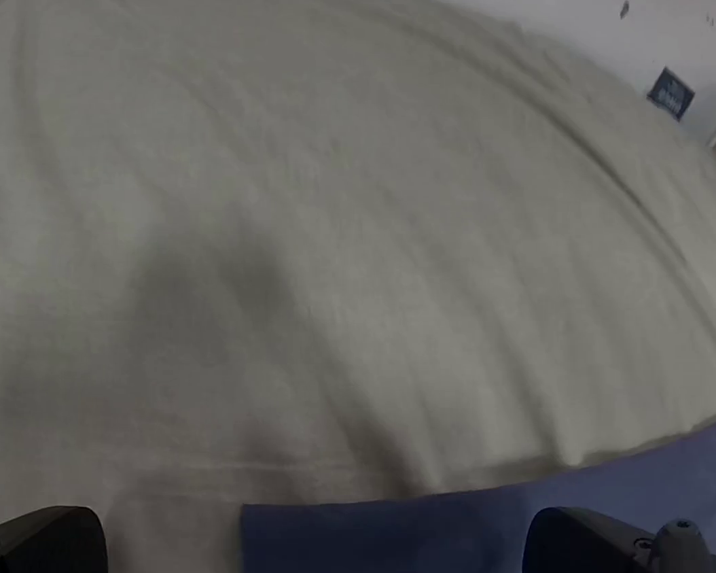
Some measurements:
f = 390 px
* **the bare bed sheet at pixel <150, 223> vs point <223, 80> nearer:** the bare bed sheet at pixel <150, 223>
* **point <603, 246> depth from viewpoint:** 202 mm
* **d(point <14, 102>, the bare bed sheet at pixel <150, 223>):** 146 mm
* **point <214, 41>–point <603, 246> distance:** 277 mm
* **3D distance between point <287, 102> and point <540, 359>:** 172 mm
